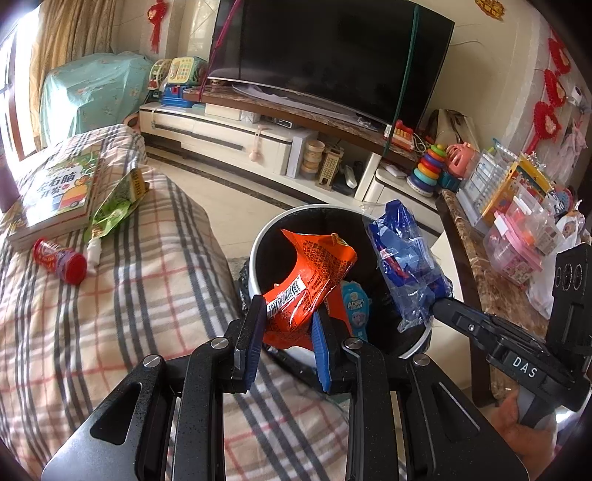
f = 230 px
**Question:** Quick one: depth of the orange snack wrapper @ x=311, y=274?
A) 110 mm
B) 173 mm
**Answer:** A

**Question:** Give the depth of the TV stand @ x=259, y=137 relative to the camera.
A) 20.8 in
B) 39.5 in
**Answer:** B

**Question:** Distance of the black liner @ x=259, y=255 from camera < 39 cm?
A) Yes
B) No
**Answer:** A

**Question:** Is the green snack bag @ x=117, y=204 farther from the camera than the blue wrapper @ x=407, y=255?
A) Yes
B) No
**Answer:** A

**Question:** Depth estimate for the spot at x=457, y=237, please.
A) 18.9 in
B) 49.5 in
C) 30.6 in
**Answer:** A

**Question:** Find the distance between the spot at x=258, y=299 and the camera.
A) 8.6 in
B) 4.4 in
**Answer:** B

